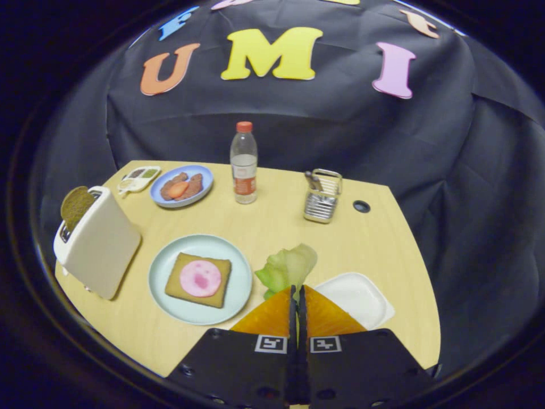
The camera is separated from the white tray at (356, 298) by 0.262 metres.
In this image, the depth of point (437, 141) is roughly 0.491 metres.
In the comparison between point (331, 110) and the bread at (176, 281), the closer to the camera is the bread at (176, 281).
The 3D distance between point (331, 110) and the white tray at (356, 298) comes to 0.679 metres.
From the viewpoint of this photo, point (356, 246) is 0.374 metres away.
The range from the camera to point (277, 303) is 0.109 metres.
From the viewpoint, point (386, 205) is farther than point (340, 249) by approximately 0.131 metres.
